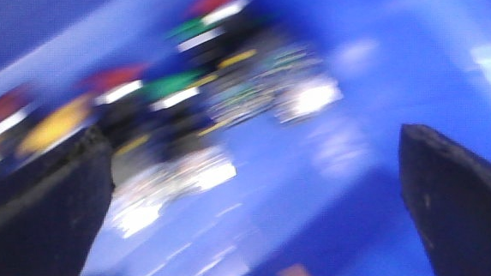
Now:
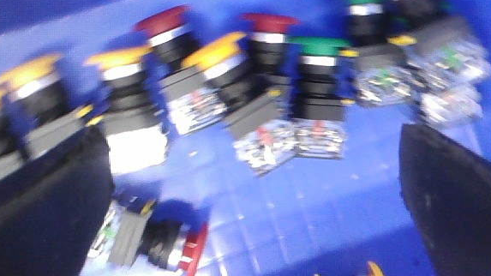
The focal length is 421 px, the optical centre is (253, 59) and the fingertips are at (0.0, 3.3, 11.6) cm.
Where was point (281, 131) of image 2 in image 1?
[158, 175]
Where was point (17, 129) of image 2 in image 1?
out of view
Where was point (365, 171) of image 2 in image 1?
[266, 176]
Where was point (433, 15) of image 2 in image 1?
[253, 29]
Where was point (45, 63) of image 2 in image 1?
out of view
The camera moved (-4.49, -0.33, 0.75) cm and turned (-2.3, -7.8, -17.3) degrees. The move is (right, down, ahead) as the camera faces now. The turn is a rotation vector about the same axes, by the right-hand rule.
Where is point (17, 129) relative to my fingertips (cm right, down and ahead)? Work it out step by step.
In image 1: out of view, so can't triangulate
Depth by eye ~ 26.6 cm
Right of the camera ~ -14.7 cm
Down from the camera ~ 4.3 cm
Offset = (right, down, depth) - fingertips = (-14.7, 4.3, 26.6) - (0.0, 3.3, 11.6) = (-14.7, 1.0, 15.0) cm
Between the fingers? no
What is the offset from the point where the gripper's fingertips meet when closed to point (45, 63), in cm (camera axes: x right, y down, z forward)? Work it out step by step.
In image 1: out of view, so can't triangulate
Depth by eye ~ 25.5 cm
Right of the camera ~ -12.4 cm
Down from the camera ~ 0.2 cm
Offset = (right, down, depth) - fingertips = (-12.4, 0.2, 25.5) - (0.0, 3.3, 11.6) = (-12.4, -3.1, 13.9) cm
Between the fingers? no
